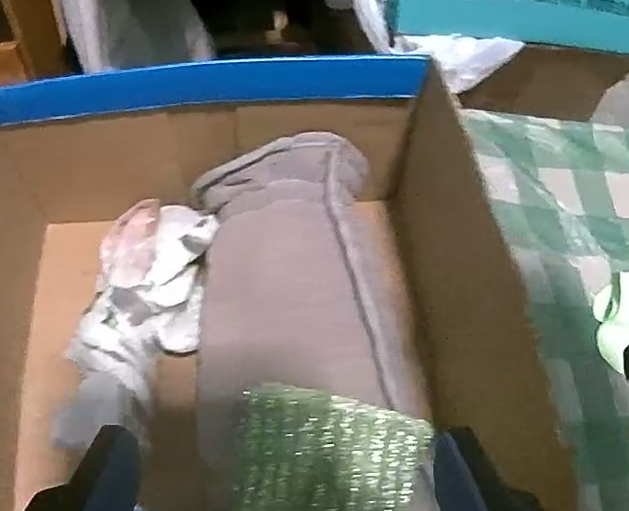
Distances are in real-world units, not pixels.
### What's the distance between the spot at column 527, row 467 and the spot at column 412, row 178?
16.6 centimeters

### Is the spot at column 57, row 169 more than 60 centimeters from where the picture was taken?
No

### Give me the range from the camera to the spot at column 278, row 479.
21.4 centimeters

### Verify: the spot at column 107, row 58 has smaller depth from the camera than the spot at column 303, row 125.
No

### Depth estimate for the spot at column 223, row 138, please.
28.2 centimeters

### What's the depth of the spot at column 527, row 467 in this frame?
17.8 centimeters

